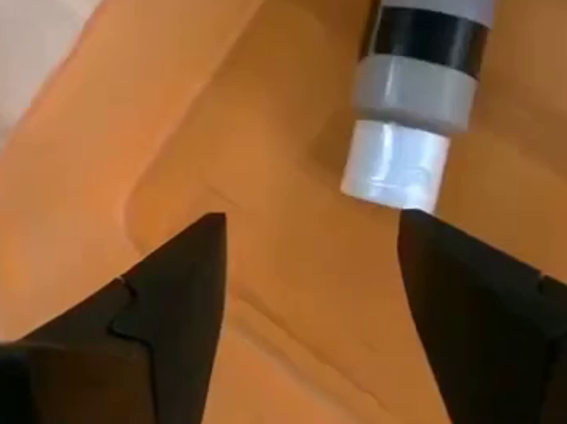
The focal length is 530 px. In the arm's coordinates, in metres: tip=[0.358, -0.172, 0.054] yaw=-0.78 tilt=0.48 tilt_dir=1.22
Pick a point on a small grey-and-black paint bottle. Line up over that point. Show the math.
Small grey-and-black paint bottle: at (416, 77)
Going straight down, the gripper lands at: (346, 211)
Gap right in the image ≈ 0.021 m
Gap up in the image ≈ 0.037 m
Image right, in the arm's axes = (cos(yaw), sin(yaw)) = (cos(-0.78), sin(-0.78)) = (0.711, -0.703)
Image up, in the arm's axes = (-sin(yaw), cos(yaw)) = (0.703, 0.711)
Move = gap right × image right + gap up × image up = 0.021 × (0.711, -0.703) + 0.037 × (0.703, 0.711) = (0.041, 0.012) m
Goal = tip + move = (0.358, -0.172) + (0.041, 0.012) = (0.399, -0.160) m
Distance to move = √(0.041² + 0.012²) = 0.043 m
Already lined up (within 0.02 m)? 0.043 ≥ 0.02, so no
